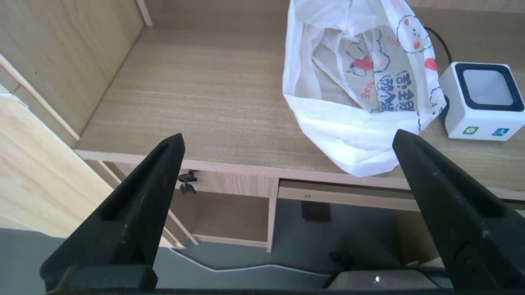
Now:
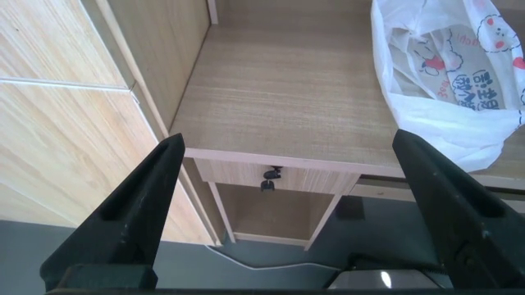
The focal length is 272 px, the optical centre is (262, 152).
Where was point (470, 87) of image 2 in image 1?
[392, 88]
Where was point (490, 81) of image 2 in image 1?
[409, 82]
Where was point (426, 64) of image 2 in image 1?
[355, 64]
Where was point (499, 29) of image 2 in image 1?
[414, 30]
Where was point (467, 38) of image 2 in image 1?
[391, 39]
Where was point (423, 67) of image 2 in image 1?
[351, 68]
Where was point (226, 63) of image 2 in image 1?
[153, 65]
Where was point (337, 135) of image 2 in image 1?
[249, 138]
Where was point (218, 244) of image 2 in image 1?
[180, 246]
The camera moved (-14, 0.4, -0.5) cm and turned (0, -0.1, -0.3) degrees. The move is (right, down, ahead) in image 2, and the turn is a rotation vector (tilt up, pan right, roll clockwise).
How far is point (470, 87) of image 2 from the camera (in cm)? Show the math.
Same point in image 1: (392, 88)
Lens distortion: small
With the camera's turn undone = (392, 88) rotated by (0, 0.1, 0.3) degrees = (393, 89)
Parallax in x = 393 − 470 = -77 px
Pixels from centre = 393 − 262 = 131 px
Depth = (focal length × move right − pixels from centre × move ahead) ÷ parallax = (272 × (-14) − 131 × (-0.5)) ÷ (-77) = (-3808 − (-65.5)) ÷ (-77) = -3742.5 ÷ (-77) = 48.6 cm
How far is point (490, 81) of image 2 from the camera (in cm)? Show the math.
Same point in image 1: (409, 82)
Lens distortion: small
With the camera's turn undone = (409, 82) rotated by (0, 0.1, 0.3) degrees = (410, 83)
Parallax in x = 410 − 490 = -80 px
Pixels from centre = 410 − 262 = 148 px
Depth = (focal length × move right − pixels from centre × move ahead) ÷ parallax = (272 × (-14) − 148 × (-0.5)) ÷ (-80) = (-3808 − (-74)) ÷ (-80) = -3734 ÷ (-80) = 46.7 cm
